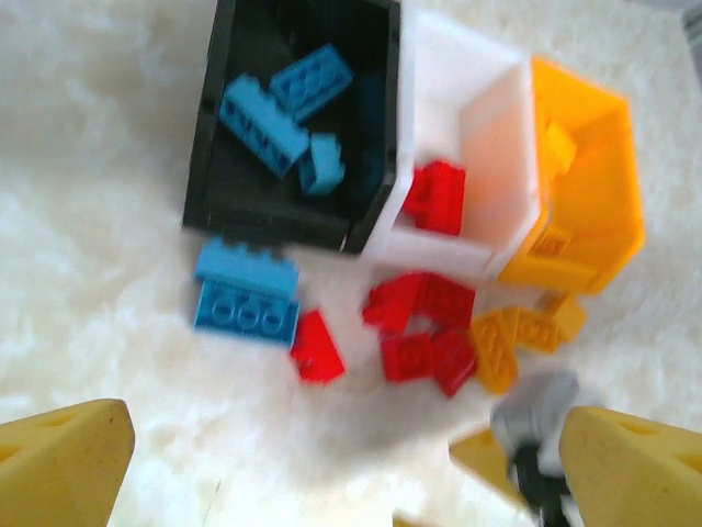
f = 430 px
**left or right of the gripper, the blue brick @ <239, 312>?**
left

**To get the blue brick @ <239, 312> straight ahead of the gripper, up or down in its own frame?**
down

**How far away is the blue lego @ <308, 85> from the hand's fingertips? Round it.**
about 11 inches

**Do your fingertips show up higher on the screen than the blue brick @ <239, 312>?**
no

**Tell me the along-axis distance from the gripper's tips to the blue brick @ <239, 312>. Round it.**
about 6 inches

